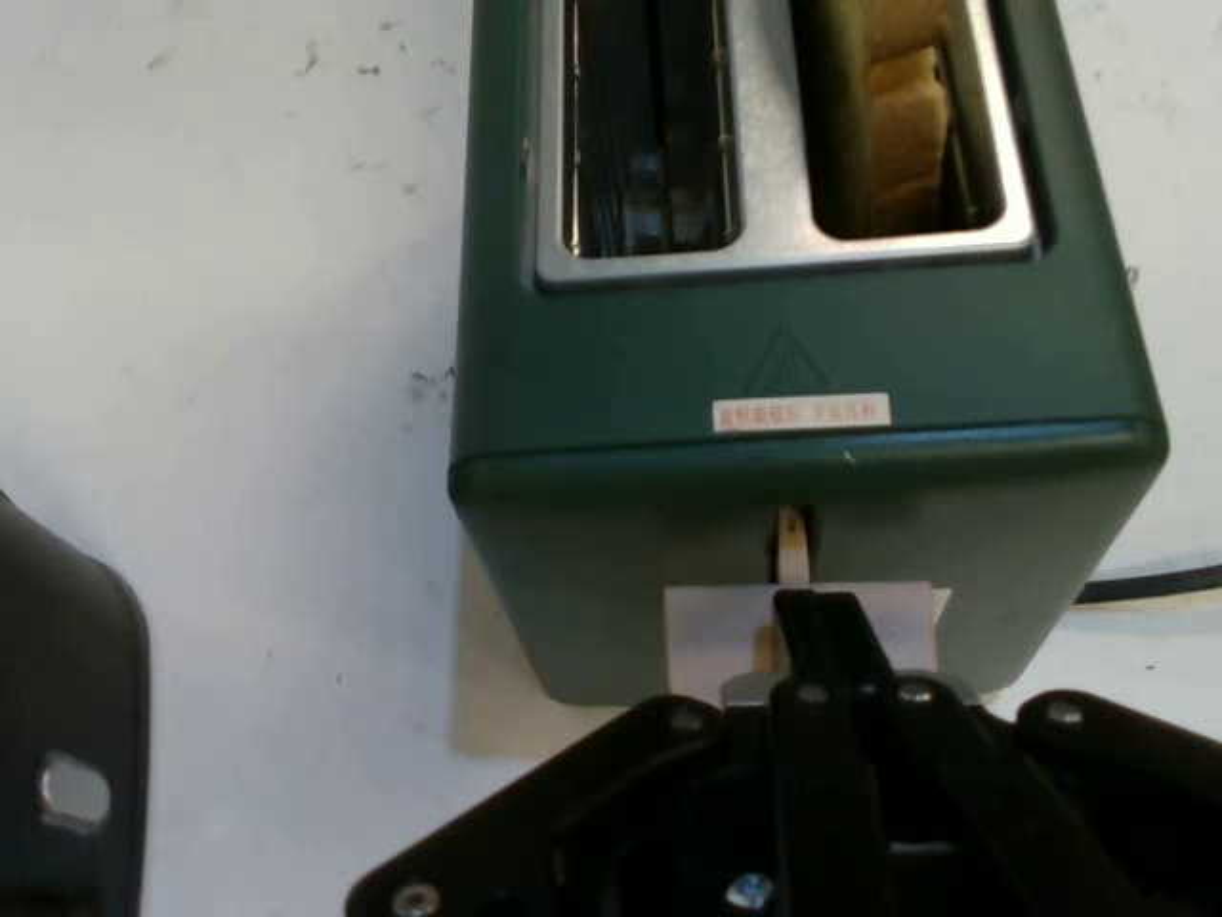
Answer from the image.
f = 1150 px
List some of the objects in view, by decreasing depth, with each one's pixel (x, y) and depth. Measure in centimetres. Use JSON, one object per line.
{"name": "black plastic part", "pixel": [75, 639], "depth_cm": 33.2}
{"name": "bread slice", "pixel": [879, 107], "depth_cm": 22.5}
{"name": "green toaster", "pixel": [669, 342], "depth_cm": 21.1}

